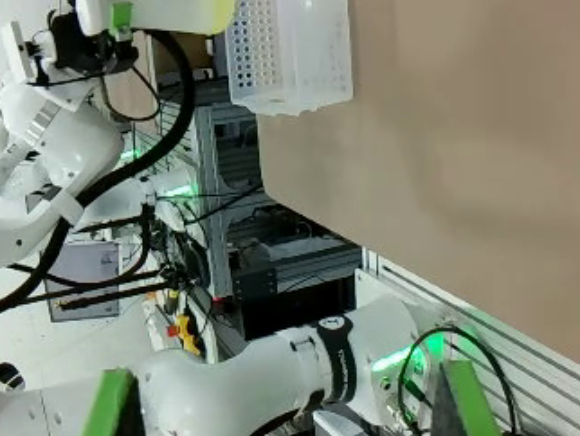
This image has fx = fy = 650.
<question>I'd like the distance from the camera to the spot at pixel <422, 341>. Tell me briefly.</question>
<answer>About 34.5 in.</answer>
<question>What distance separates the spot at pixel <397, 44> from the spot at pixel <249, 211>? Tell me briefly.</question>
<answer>About 54.5 in, straight-line.</answer>
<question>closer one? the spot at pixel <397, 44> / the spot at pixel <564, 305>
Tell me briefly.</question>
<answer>Should be the spot at pixel <564, 305>.</answer>
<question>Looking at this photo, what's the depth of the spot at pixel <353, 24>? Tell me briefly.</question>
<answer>Roughly 27.3 in.</answer>
